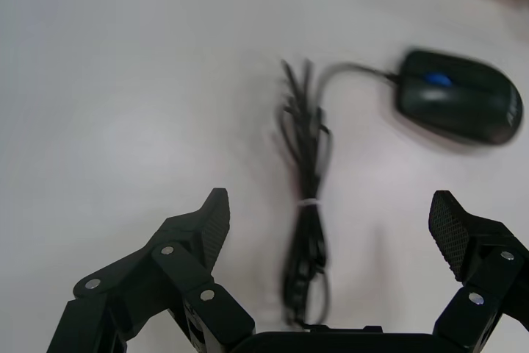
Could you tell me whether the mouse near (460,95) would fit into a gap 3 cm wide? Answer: no
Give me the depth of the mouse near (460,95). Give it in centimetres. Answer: 24
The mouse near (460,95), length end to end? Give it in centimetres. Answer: 11
